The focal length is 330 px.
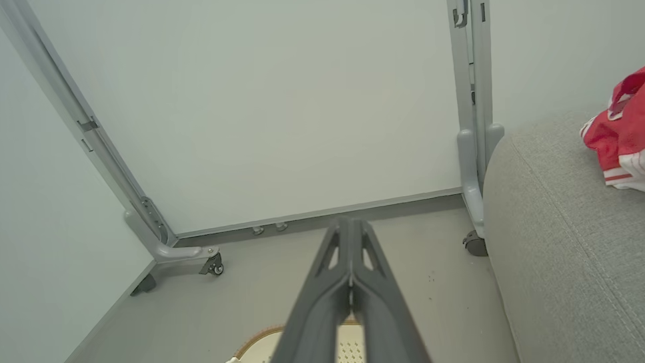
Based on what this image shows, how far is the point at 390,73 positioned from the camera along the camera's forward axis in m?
0.759

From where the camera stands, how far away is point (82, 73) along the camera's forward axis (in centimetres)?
88.6

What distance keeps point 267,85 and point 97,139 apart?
20.54 inches

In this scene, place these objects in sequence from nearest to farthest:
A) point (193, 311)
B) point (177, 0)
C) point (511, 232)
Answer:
point (511, 232) < point (177, 0) < point (193, 311)

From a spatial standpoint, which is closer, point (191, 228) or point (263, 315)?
point (263, 315)

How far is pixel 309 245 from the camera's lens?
96.3 cm

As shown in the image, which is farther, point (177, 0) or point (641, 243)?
point (177, 0)

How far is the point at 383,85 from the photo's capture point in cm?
77.4

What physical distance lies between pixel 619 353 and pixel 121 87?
1072 millimetres

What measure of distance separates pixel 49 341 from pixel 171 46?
2.367 feet

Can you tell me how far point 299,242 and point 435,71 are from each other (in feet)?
1.968

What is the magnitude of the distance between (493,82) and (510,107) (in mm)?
73

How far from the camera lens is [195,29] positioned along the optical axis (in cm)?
78.7

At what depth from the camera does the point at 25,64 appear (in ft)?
2.481

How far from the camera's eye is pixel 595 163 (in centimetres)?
34.1

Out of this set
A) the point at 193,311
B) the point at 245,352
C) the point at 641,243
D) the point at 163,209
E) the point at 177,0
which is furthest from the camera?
the point at 163,209

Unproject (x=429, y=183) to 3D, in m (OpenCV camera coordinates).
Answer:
(0.288, 0.005, 0.872)

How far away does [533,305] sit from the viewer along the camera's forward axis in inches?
12.72

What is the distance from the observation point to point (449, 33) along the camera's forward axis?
0.701 metres

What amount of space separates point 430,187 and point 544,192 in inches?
20.34

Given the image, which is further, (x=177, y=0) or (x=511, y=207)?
(x=177, y=0)

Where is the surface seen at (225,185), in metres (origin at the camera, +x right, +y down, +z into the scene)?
(-0.287, 0.012, 0.986)

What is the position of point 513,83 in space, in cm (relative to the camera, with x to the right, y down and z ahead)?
(42.8, -22.0, 71.8)
